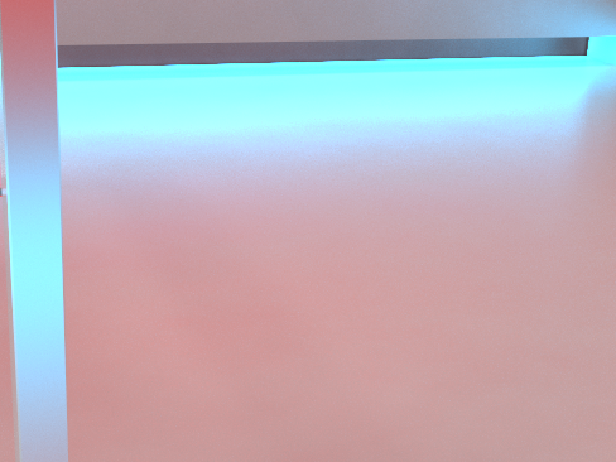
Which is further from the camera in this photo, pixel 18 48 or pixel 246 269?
pixel 246 269

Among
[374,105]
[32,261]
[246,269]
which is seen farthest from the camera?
[374,105]

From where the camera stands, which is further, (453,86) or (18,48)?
(453,86)

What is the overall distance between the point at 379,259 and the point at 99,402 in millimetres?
627

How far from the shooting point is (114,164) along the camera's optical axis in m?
2.26

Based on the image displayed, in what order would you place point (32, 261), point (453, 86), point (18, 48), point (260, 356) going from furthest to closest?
point (453, 86) → point (260, 356) → point (32, 261) → point (18, 48)

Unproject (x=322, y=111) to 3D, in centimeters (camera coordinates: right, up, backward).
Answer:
(4, 29, -275)

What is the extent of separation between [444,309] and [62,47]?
1746 millimetres

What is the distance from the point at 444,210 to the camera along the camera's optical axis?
209 centimetres

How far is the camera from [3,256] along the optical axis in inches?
69.9

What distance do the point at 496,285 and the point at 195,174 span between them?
0.73m

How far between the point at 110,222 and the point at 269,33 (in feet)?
4.02

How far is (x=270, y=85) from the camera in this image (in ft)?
9.82

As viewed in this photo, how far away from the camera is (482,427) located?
1339mm

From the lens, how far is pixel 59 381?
0.57 metres

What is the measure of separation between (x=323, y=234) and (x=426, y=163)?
51 cm

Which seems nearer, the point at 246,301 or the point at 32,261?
the point at 32,261

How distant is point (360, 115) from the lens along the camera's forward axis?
2736 mm

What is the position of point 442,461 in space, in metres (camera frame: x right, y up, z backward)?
(0.15, -0.26, -1.26)

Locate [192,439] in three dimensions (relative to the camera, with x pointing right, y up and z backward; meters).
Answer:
(-0.13, -0.24, -1.29)

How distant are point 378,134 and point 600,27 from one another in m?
1.17

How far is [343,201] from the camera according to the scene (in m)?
2.11

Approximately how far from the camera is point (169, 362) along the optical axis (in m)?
1.46
